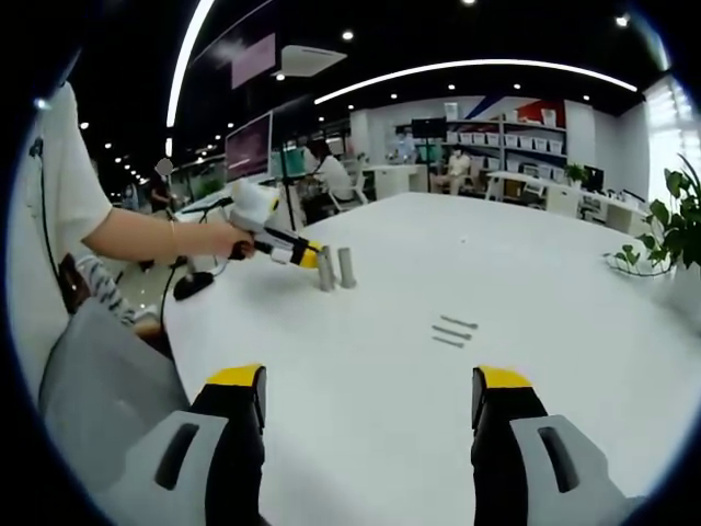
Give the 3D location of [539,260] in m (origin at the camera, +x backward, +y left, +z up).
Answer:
(-0.397, -0.384, 0.016)

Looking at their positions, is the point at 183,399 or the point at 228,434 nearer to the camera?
the point at 228,434

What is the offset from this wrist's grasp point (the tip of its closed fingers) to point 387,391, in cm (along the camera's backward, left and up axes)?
(-7.7, -2.0, -5.9)

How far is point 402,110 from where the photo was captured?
486.9 centimetres

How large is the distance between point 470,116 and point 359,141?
2.950 meters

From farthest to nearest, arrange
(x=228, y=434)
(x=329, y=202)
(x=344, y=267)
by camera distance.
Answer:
(x=329, y=202) > (x=344, y=267) > (x=228, y=434)

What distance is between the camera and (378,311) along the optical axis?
320 mm

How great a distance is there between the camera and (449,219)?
2.239 feet

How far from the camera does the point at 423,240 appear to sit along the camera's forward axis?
54.4 cm

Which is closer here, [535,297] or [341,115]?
[535,297]

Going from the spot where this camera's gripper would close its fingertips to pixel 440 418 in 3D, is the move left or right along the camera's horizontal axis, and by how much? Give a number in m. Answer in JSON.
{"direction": "right", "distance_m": 0.066}

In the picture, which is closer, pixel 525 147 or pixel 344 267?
pixel 344 267

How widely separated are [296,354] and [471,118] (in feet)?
19.251

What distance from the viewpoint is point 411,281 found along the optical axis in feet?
1.259

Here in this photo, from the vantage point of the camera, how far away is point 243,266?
0.508 m

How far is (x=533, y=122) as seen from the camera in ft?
9.981

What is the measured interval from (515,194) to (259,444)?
5017mm

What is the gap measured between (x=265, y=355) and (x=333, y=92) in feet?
18.172

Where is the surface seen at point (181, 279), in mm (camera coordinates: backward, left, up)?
(-420, 422, -28)

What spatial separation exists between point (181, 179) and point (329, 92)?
3861 mm

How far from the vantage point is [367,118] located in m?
5.281

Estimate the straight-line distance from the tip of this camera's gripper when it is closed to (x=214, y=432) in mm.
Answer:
92

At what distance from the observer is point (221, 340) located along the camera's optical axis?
280 mm

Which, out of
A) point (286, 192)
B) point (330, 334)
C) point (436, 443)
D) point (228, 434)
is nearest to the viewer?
point (228, 434)

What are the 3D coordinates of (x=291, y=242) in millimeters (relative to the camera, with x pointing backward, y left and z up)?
(-372, 117, 42)

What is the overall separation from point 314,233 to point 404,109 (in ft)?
19.167

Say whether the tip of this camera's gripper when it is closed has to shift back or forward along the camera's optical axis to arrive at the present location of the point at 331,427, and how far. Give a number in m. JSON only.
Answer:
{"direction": "forward", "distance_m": 0.044}
